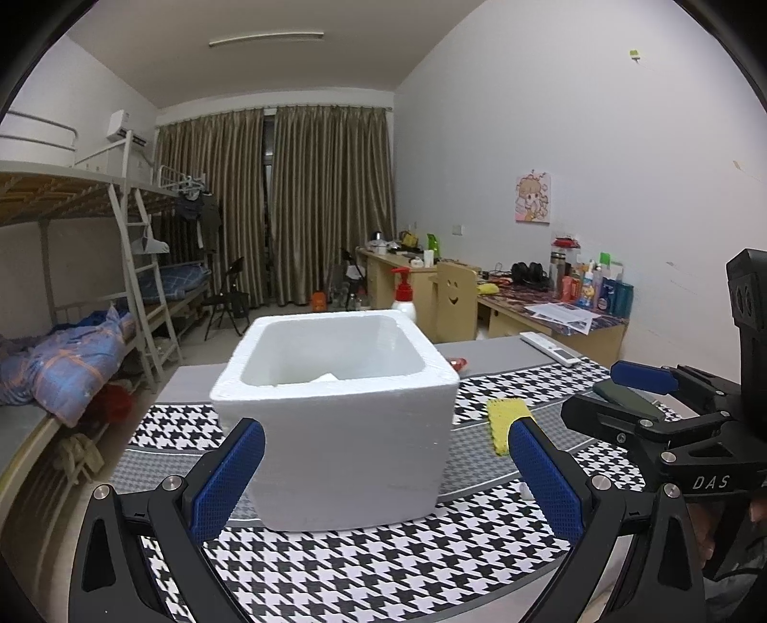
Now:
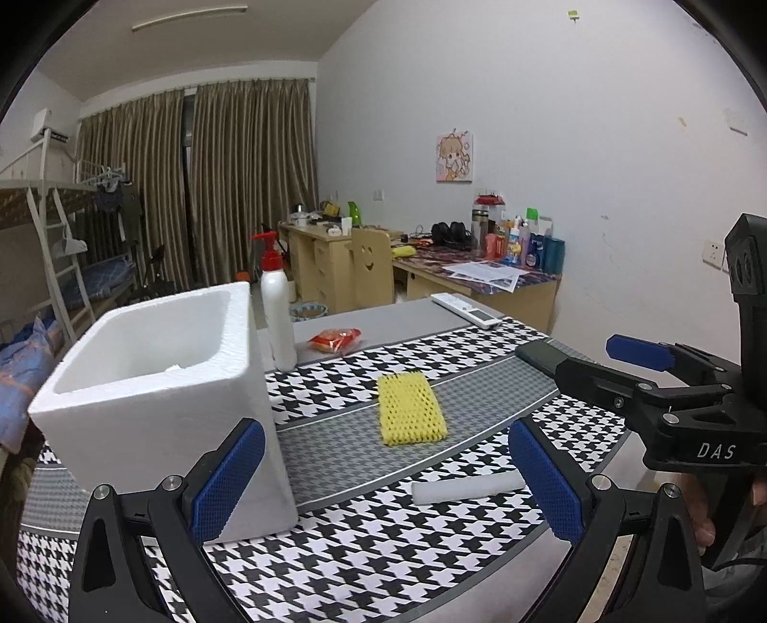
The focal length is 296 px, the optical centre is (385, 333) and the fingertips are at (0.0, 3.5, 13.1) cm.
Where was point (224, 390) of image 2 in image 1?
[441, 395]
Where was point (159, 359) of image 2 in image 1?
[311, 367]
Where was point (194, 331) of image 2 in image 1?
[347, 347]
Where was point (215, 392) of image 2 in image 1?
[436, 395]
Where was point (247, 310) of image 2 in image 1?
[423, 336]
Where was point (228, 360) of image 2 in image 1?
[441, 372]
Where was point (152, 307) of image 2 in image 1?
[310, 320]
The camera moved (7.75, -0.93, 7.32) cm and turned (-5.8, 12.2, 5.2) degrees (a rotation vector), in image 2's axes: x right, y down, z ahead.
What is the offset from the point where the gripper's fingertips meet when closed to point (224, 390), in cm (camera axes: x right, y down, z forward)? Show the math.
Same point in image 1: (441, 395)
Lens distortion: too large to triangulate
Depth by eye ≈ 12.6 cm
Right of the camera ≈ -7.8 cm
Down from the camera ≈ 2.8 cm
Offset = (right, down, depth) − fingertips = (-7.8, 2.8, 12.6) − (0.0, 3.5, 13.1) = (-7.8, -0.7, -0.5) cm
Between the fingers? no
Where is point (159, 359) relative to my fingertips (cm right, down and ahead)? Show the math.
Same point in image 1: (311, 367)
Lens distortion: too large to triangulate
Depth by eye ≈ 23.9 cm
Right of the camera ≈ -23.4 cm
Down from the camera ≈ 2.7 cm
Offset = (right, down, depth) − fingertips = (-23.4, 2.7, 23.9) − (0.0, 3.5, 13.1) = (-23.4, -0.8, 10.8) cm
Between the fingers? no
